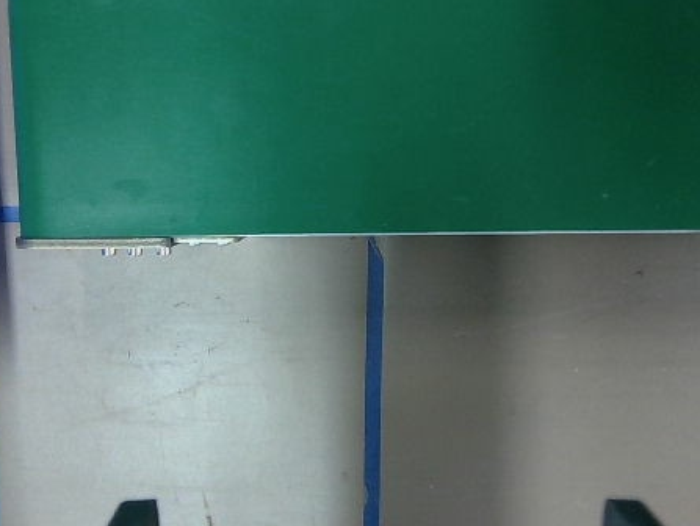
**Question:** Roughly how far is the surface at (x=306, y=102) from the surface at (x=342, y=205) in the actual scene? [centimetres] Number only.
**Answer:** 5.5

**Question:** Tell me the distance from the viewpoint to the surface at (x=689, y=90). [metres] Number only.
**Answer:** 0.371

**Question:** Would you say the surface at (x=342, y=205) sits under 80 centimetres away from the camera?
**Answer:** yes

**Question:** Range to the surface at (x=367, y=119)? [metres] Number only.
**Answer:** 0.366

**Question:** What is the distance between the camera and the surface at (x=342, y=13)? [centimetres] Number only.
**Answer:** 36.0

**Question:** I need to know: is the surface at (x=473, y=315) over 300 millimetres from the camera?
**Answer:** yes

